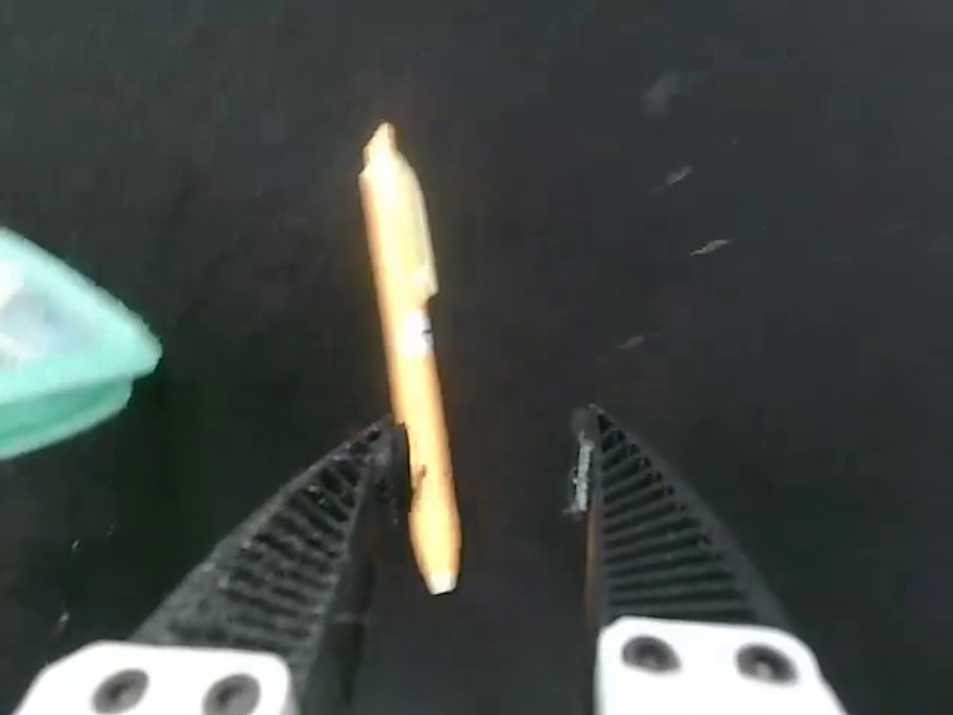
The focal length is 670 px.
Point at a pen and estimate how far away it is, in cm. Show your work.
Pixel: (405, 359)
Edges: (382, 124), (450, 590)
Apparent size = √((450 − 382)² + (590 − 124)²) = 471 px
Real size ≈ 15.0 cm
Depth = focal length × real size ÷ apparent size = 670 × 15.0 ÷ 471 = 21.3 cm
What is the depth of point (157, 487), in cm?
19.4
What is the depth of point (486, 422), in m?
0.21
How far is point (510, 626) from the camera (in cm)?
19.5
